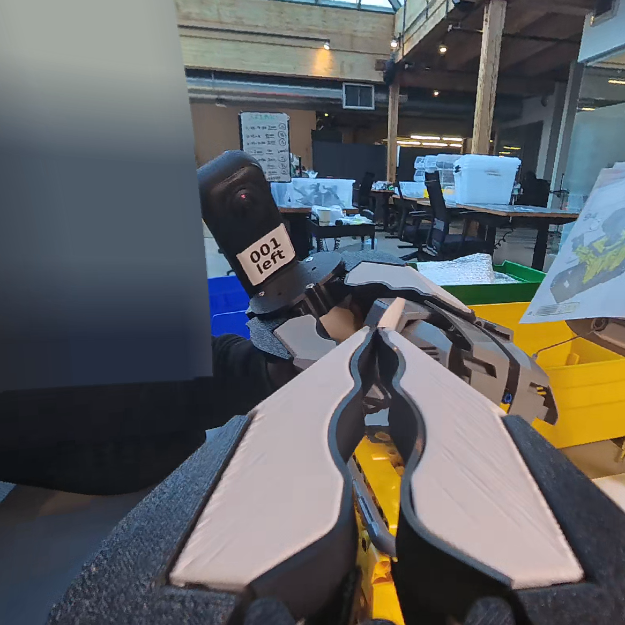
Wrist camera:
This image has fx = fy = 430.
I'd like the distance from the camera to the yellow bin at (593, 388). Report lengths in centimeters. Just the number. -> 37.0
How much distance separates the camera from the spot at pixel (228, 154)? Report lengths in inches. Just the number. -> 11.2
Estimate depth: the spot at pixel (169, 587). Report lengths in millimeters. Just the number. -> 61
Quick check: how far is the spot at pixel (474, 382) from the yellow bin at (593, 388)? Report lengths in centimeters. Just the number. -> 29.8
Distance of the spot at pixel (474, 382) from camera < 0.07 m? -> no
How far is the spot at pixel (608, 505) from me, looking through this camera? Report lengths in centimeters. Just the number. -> 6.3
